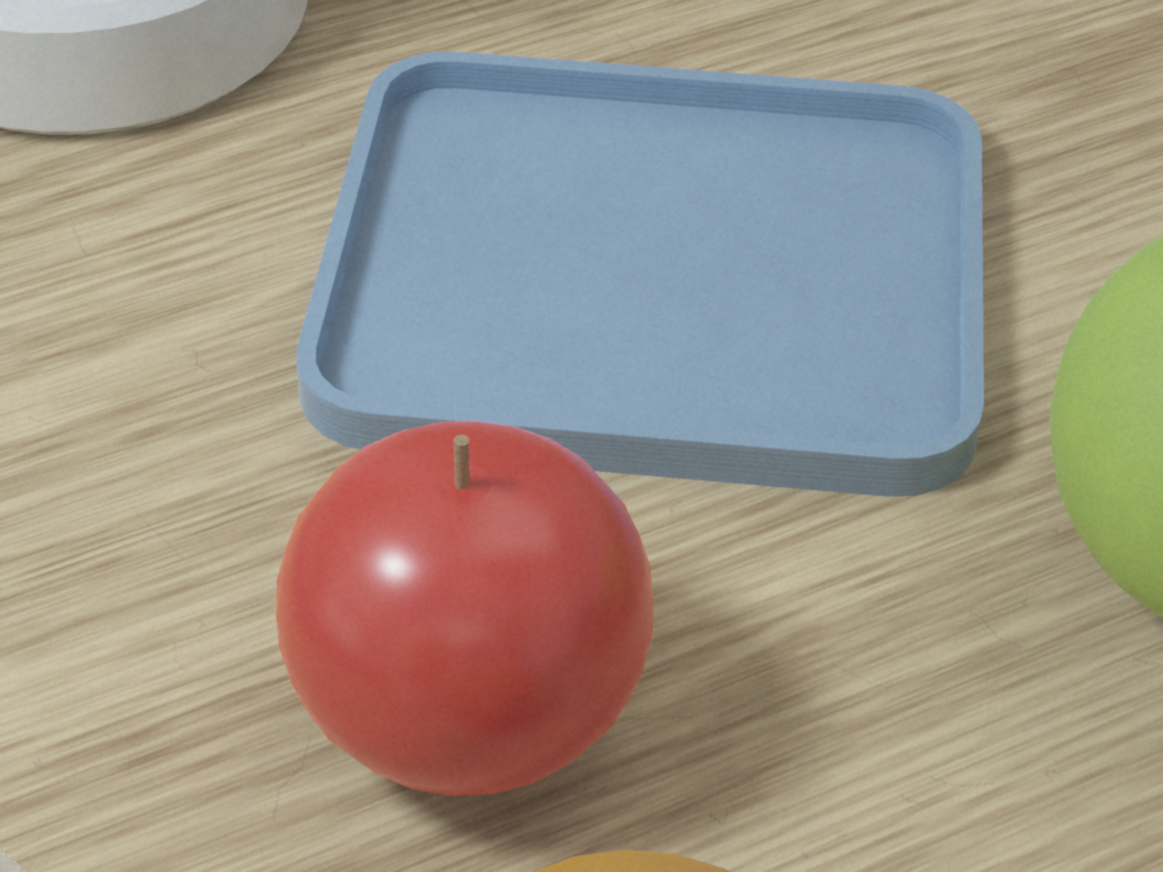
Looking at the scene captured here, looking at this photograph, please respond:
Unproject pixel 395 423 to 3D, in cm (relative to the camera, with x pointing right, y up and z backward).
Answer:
(-3.7, 0.2, -50.8)

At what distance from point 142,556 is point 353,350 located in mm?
67

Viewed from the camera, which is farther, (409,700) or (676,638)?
(676,638)

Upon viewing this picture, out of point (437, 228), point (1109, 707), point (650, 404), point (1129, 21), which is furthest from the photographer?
point (1129, 21)

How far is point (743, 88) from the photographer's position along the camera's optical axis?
58.8 cm

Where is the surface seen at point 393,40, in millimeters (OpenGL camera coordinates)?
(-45, 95, -615)

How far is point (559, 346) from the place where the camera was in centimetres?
53.4

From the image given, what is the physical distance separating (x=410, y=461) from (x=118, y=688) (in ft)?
0.265

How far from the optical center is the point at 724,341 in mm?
535

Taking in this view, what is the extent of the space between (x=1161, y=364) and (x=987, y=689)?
0.071 meters

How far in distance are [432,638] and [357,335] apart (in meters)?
0.135

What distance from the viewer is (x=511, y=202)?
1.860 ft

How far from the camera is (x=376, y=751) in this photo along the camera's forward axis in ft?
1.400

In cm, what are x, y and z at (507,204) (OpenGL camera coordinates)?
(-1.6, 5.1, -56.6)

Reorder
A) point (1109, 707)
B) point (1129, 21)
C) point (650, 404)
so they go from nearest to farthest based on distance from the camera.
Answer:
1. point (1109, 707)
2. point (650, 404)
3. point (1129, 21)

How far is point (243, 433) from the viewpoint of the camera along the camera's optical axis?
1.699 ft

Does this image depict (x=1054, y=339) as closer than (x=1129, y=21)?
Yes

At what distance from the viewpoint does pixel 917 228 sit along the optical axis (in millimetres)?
563

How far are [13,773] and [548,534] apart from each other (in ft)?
0.363

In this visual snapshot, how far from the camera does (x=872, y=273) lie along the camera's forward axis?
21.72 inches

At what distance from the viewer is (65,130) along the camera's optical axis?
0.581m

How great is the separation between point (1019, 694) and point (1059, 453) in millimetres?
45

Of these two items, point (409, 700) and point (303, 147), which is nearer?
point (409, 700)
